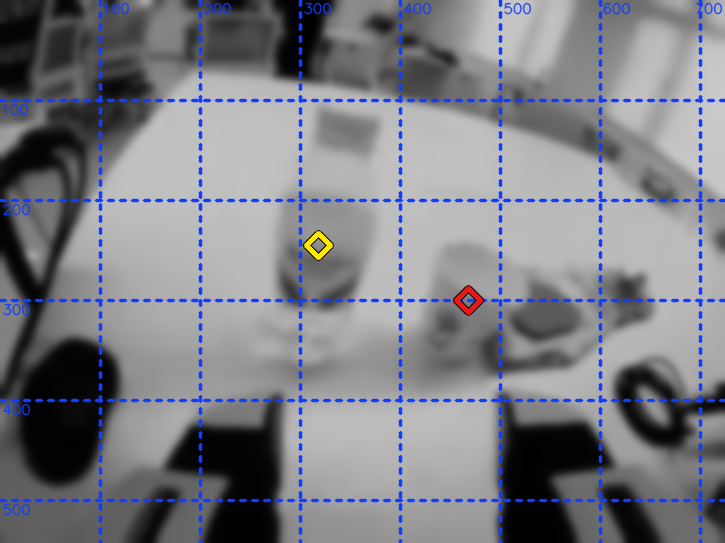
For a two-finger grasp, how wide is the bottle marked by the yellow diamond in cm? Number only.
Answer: 5.2
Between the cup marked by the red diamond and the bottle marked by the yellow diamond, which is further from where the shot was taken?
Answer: cup
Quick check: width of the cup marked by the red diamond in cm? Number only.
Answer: 8.5
